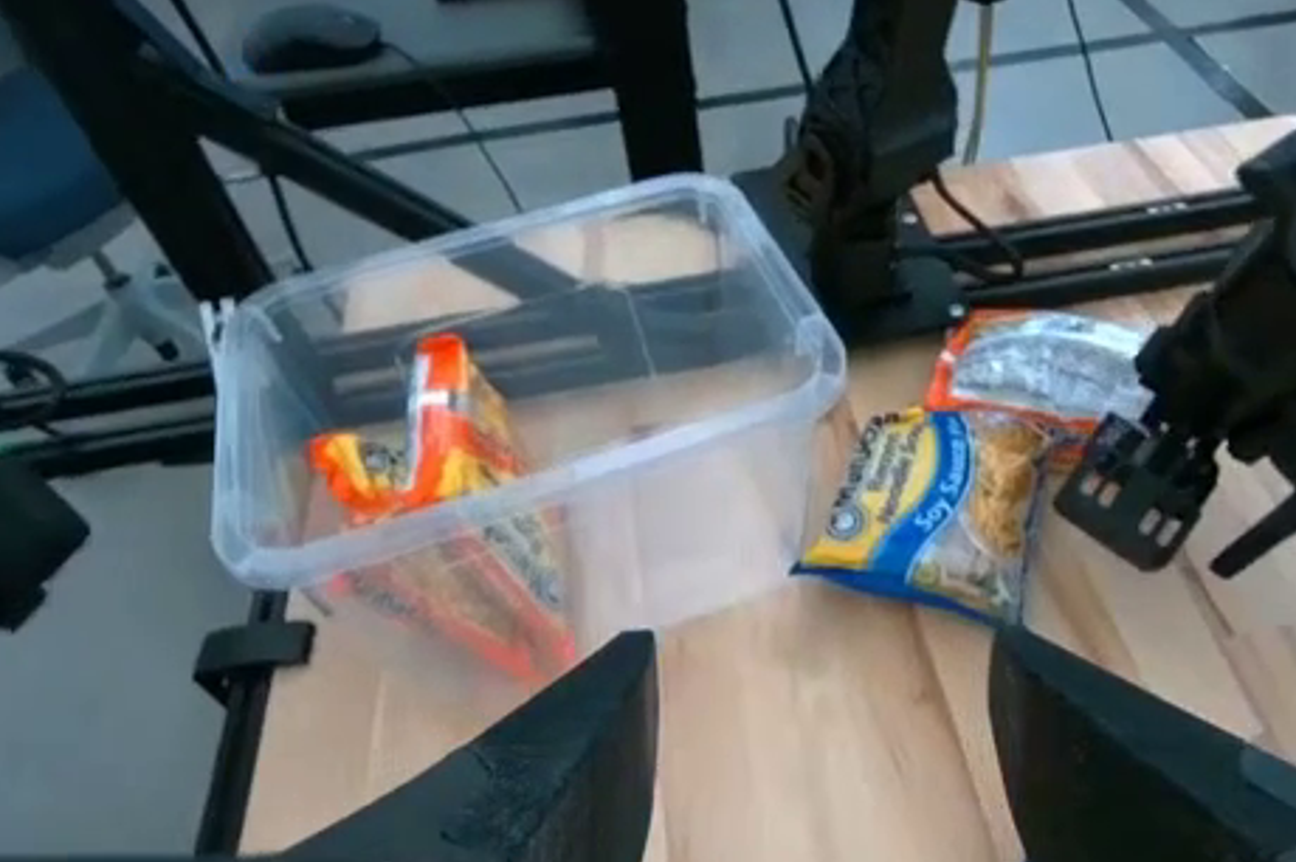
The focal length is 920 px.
**Question:** If the fingers spread to 20 cm, is the blue-and-yellow noodle packet @ x=933, y=511 narrow enough for them?
**Answer:** yes

**Question:** left or right: which way should the blue-and-yellow noodle packet @ x=933, y=511 move to be centred horizontally in the shot?
**Answer:** left

